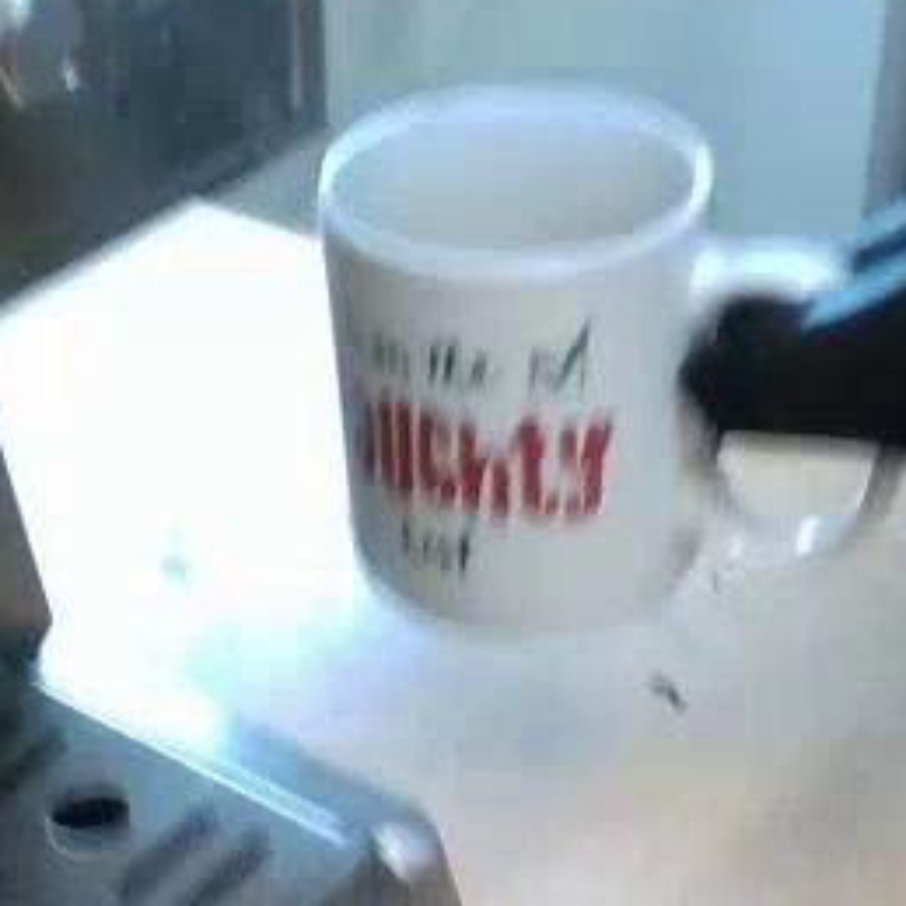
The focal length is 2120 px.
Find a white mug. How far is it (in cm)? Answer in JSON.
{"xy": [526, 264], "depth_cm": 39.5}
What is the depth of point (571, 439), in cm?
41.4
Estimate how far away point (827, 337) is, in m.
0.395
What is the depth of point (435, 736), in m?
0.579
